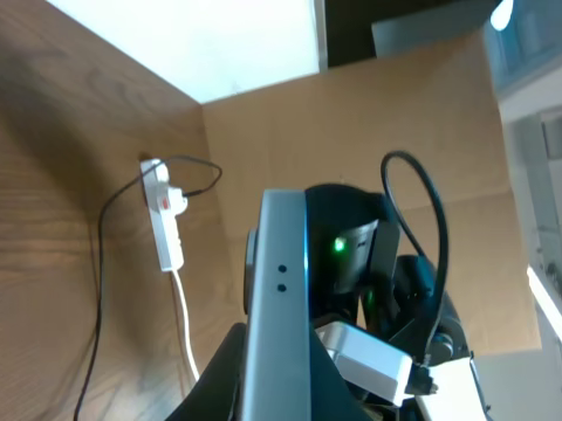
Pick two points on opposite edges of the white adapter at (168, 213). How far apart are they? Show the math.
Actual span ≈ 6.1 cm
Endpoints: (151, 217), (184, 210)
Apparent span = √((184 − 151)² + (217 − 210)²) = 34 px
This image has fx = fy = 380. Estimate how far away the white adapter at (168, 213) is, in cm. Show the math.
Depth = focal length × actual span ÷ apparent span = 380 × 6.1 ÷ 34 = 68.2 cm
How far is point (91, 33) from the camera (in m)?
0.617
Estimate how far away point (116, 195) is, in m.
0.602
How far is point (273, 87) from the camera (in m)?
1.078
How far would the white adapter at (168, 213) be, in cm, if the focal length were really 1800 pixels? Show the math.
Depth = focal length × actual span ÷ apparent span = 1800 × 6.1 ÷ 34 = 322.9 cm
